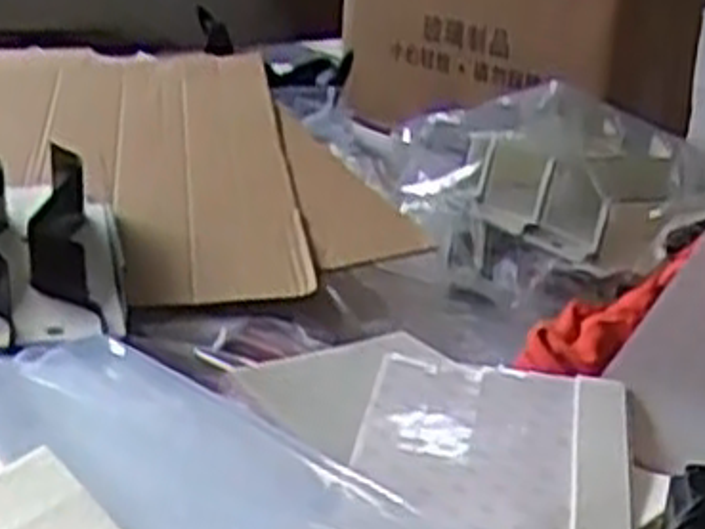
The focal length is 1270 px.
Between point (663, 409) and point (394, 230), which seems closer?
point (663, 409)

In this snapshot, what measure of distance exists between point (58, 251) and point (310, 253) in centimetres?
19.6

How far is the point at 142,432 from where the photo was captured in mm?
654

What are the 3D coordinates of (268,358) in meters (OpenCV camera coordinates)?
(-0.053, 0.059, 0.799)

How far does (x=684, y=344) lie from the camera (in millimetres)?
801

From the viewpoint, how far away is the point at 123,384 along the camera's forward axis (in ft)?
2.40

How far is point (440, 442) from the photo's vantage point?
0.74 metres

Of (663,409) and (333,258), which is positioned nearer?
(663,409)

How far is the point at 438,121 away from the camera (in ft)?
3.38

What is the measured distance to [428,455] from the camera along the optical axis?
28.10 inches

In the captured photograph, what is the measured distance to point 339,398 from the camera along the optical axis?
2.491 ft

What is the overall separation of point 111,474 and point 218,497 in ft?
0.18

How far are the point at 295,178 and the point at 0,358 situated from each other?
347mm

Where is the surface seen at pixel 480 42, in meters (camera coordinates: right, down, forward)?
(0.127, -0.220, 1.266)

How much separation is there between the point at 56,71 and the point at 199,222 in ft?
1.35

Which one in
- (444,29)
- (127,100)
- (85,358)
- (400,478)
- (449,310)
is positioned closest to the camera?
(400,478)

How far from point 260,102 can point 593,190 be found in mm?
354

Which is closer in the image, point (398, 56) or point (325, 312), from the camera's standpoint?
point (325, 312)

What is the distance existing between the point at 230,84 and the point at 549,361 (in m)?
0.49

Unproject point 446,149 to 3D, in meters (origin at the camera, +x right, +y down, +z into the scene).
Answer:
(0.078, -0.095, 1.054)

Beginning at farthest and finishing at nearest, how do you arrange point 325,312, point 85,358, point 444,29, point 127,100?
1. point 444,29
2. point 127,100
3. point 325,312
4. point 85,358

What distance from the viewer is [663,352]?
2.616ft

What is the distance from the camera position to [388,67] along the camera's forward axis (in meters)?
1.37
